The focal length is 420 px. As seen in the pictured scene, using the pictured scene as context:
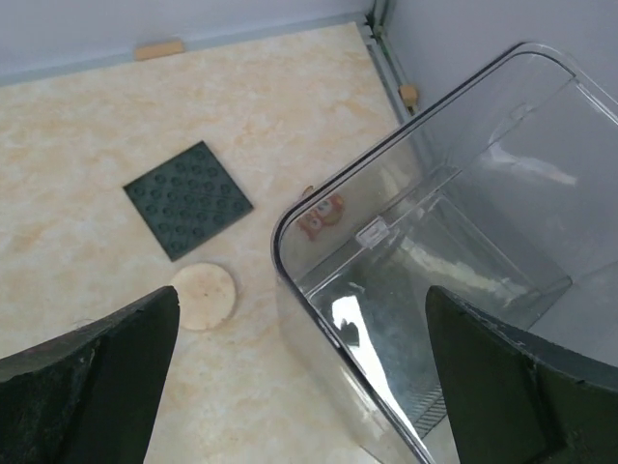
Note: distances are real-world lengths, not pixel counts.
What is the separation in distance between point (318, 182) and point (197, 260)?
19.8 centimetres

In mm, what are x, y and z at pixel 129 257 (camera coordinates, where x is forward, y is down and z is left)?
(542, 33, 233)

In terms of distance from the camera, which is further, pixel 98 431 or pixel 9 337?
pixel 9 337

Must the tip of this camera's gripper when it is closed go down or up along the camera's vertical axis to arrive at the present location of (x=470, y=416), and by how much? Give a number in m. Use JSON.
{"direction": "down", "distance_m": 0.026}

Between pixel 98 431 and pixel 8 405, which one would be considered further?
pixel 98 431

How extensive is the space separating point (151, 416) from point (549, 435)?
103 millimetres

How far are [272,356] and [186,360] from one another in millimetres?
104

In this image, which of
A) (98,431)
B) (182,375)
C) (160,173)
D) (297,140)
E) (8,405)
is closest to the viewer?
(8,405)

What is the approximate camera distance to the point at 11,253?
1.754 ft

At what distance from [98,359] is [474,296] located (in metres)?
0.455

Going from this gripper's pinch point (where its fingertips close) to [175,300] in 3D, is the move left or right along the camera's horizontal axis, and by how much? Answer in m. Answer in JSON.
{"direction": "left", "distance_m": 0.043}

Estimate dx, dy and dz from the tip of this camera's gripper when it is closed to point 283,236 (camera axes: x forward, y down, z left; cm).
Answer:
(7.3, -1.9, 1.1)

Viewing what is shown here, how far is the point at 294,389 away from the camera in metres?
0.500

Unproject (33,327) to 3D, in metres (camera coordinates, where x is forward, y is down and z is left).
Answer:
(0.506, 0.116, 0.336)

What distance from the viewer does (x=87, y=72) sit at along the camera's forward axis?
2.086 feet

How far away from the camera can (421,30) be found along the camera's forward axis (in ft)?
2.061

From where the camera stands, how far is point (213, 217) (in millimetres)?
561

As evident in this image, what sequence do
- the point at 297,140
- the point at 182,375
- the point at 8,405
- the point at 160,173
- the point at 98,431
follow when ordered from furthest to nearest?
1. the point at 297,140
2. the point at 160,173
3. the point at 182,375
4. the point at 98,431
5. the point at 8,405

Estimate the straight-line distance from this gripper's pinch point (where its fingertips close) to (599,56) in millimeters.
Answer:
375

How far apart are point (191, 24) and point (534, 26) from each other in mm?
494

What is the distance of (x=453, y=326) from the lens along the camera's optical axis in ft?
0.390

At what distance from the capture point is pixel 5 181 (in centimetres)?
56.7

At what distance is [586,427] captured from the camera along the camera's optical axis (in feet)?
0.204

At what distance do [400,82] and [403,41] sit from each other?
7.2cm

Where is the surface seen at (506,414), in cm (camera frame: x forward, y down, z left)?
(8.7, 3.8, -4.2)

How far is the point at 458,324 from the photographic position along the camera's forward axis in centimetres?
11.5

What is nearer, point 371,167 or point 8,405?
point 8,405
